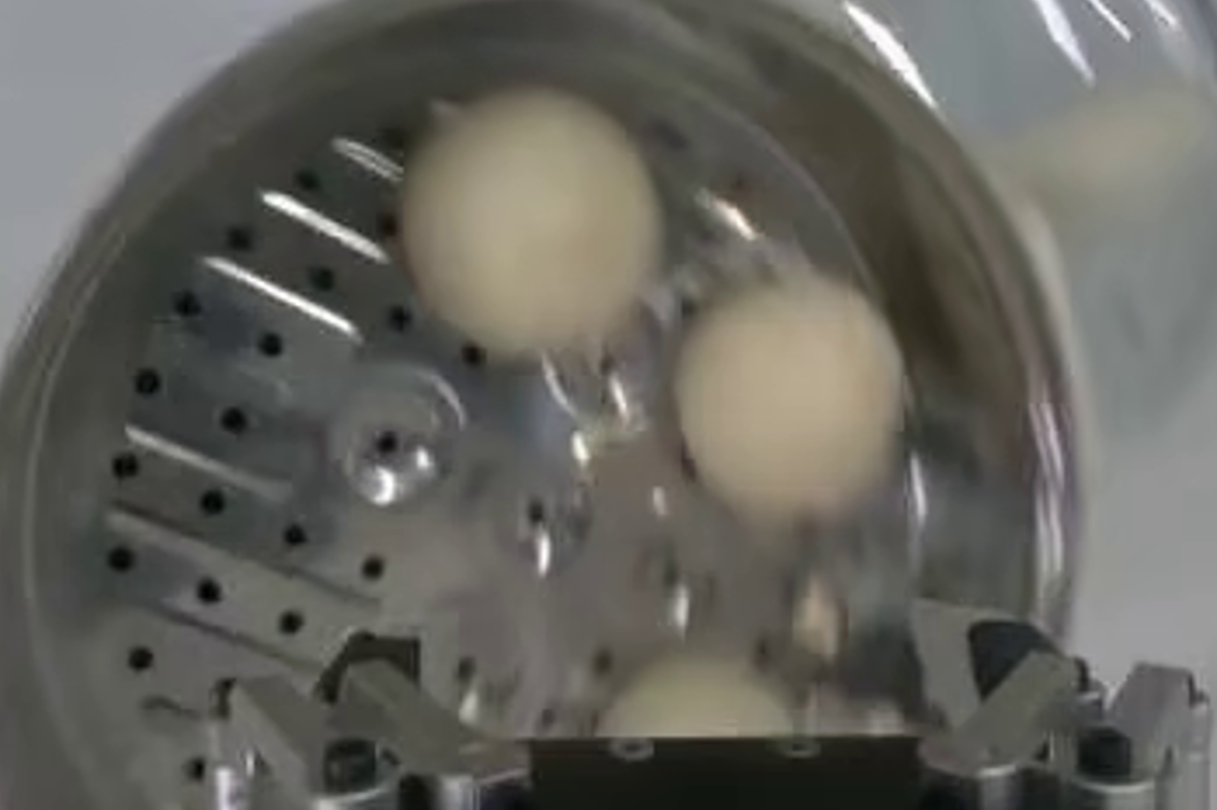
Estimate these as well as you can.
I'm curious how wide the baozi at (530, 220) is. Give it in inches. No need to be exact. The baozi at (530, 220): about 3 inches.
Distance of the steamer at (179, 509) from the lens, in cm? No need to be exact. I'd estimate 31 centimeters.
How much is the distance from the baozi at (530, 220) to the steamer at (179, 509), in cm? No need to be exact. 12 centimeters
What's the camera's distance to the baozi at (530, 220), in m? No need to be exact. The depth is 0.31 meters.
